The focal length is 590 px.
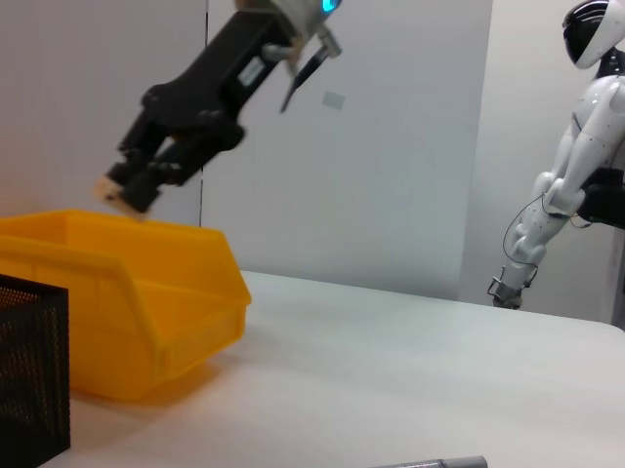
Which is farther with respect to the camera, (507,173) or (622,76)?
(507,173)

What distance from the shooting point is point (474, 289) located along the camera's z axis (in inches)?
102.94

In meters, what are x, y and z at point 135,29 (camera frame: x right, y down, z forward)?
(-0.209, -0.254, 0.735)

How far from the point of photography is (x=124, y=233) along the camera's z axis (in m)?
0.587

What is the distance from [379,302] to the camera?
0.779 metres

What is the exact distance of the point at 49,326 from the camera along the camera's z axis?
0.365 meters

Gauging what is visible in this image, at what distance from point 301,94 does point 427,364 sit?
18.34 inches

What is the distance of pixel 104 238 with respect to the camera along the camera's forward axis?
1.961 feet

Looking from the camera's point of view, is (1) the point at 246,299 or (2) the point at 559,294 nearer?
(1) the point at 246,299

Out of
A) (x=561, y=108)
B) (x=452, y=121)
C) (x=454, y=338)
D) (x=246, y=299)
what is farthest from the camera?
(x=561, y=108)

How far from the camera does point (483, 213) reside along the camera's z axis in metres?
2.556

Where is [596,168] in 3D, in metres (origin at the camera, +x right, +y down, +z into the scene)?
(0.879, -0.208, 1.820)

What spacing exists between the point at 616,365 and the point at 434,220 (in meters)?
0.319

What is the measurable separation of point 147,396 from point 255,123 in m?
0.524

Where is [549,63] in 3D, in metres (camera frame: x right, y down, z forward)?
(0.967, -0.689, 2.390)

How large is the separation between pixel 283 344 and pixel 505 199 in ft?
6.936

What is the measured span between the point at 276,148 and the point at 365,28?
0.213m

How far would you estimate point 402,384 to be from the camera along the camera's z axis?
532mm

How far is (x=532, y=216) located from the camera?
6.384ft

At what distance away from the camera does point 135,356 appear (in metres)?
0.437

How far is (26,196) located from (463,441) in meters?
0.460

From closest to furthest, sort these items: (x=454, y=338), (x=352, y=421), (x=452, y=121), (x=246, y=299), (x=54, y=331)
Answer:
1. (x=54, y=331)
2. (x=352, y=421)
3. (x=246, y=299)
4. (x=454, y=338)
5. (x=452, y=121)

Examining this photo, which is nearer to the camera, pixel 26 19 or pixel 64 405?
pixel 64 405
